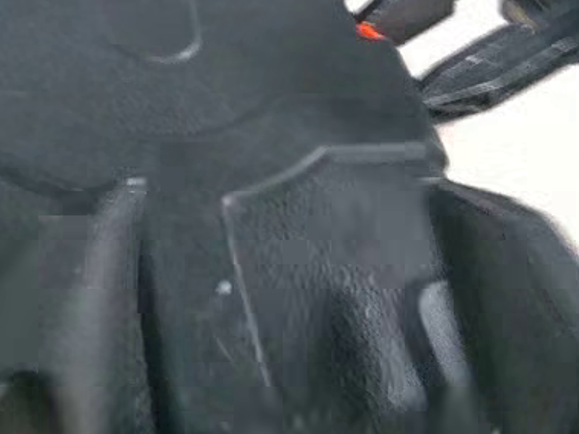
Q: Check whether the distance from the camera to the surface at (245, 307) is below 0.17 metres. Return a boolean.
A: True
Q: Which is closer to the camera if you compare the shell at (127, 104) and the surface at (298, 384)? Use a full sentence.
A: Weighing the shell at (127, 104) against the surface at (298, 384) for camera distance, the nearer is the surface at (298, 384).
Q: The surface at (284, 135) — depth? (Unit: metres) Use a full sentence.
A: From the lens, the surface at (284, 135) is about 0.128 metres away.
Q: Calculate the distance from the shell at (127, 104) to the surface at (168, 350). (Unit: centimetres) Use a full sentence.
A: The estimated distance from the surface at (168, 350) to the shell at (127, 104) is 5.3 centimetres.
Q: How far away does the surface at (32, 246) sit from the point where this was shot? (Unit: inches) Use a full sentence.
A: From the viewpoint of this photo, the surface at (32, 246) is 3.2 inches away.
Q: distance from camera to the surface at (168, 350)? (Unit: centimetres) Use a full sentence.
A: From the lens, the surface at (168, 350) is about 9.4 centimetres away.
